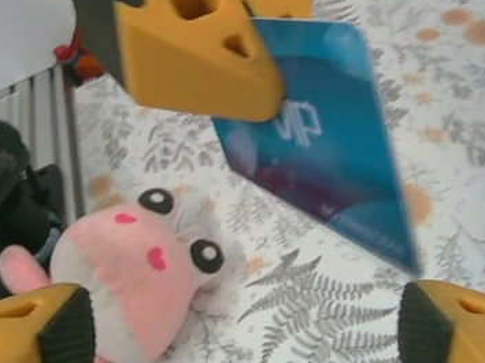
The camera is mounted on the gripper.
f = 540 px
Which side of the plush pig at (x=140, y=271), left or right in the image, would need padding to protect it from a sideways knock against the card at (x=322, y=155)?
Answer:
Right
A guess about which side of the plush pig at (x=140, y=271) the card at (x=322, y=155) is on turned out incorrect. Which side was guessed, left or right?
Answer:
Left
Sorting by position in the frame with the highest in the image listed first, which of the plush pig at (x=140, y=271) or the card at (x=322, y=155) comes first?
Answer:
The card
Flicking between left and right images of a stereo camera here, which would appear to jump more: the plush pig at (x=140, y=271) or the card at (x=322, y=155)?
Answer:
The card
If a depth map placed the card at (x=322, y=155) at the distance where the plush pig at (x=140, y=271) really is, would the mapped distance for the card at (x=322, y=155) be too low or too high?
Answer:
Too high
